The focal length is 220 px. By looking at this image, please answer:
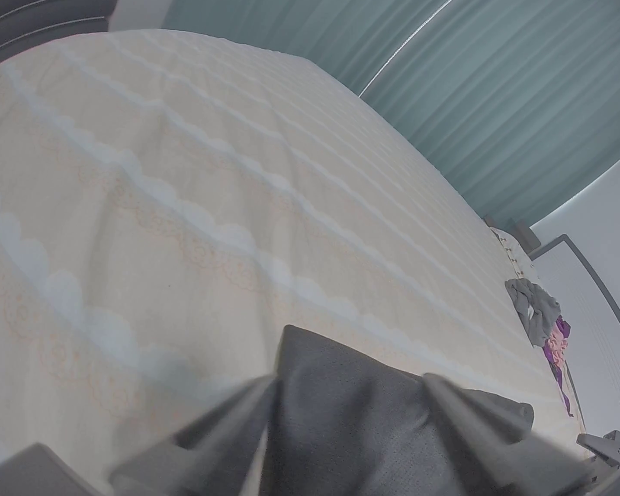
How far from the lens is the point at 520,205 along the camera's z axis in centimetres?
128.5

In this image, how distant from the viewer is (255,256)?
5.28 inches

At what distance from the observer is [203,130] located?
7.00 inches

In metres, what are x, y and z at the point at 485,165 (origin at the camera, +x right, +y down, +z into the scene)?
(1.170, -0.604, 1.208)

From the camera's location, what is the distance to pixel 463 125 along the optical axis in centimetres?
111.6

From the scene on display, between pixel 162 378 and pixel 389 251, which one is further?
pixel 389 251

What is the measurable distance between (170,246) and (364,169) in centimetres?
29.8

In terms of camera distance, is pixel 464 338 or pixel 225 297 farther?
pixel 464 338

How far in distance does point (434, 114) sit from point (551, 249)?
128.3 cm

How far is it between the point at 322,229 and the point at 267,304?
0.284ft

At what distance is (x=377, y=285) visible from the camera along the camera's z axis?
182 millimetres

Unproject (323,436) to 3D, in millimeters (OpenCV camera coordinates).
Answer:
(3, 85, 82)

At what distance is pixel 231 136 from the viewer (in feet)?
0.637

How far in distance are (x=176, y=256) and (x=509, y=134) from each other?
5.866 feet

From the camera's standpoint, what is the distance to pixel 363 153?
1.281 feet

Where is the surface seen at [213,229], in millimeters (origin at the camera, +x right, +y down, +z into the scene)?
(-56, -11, 129)

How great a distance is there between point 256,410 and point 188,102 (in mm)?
256

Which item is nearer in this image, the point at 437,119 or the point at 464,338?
the point at 464,338

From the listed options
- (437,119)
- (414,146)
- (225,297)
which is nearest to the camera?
(225,297)

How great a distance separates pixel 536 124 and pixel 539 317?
4.566ft

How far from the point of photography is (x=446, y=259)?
321mm

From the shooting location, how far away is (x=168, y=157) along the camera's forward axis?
0.460 feet

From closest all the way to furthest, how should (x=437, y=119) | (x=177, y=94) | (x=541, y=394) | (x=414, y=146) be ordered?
1. (x=177, y=94)
2. (x=541, y=394)
3. (x=437, y=119)
4. (x=414, y=146)
